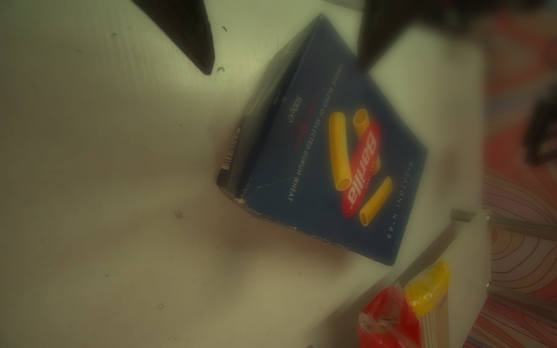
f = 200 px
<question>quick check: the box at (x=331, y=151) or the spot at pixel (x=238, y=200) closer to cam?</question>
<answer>spot at pixel (x=238, y=200)</answer>
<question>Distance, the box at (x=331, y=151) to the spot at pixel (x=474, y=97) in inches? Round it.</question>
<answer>24</answer>
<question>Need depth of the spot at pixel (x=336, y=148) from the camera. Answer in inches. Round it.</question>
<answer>6</answer>
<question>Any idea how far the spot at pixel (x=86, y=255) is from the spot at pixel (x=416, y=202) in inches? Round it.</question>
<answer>18</answer>
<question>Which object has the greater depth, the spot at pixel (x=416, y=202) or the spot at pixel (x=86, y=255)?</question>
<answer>spot at pixel (x=416, y=202)</answer>
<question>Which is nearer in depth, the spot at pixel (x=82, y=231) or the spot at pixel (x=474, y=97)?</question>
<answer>spot at pixel (x=82, y=231)</answer>
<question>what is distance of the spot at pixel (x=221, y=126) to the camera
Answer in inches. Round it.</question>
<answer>7</answer>
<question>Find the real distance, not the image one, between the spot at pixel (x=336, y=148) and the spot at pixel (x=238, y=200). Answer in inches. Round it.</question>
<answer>3</answer>
